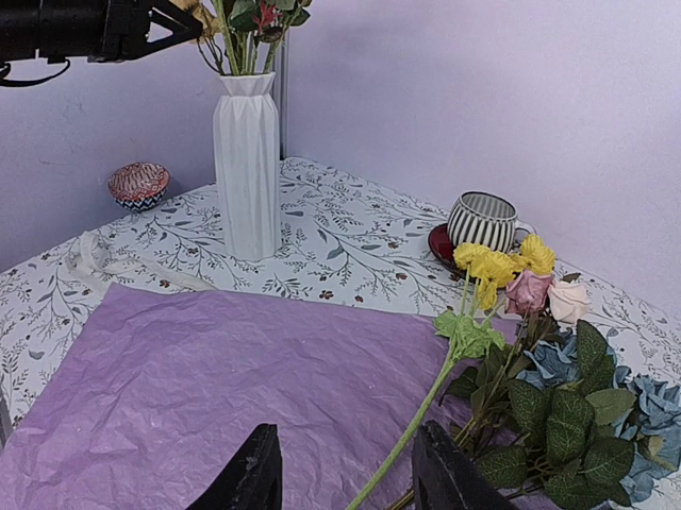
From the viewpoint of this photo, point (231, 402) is 29 centimetres away.
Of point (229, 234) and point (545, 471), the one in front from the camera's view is point (545, 471).
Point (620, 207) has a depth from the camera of 43 centimetres.
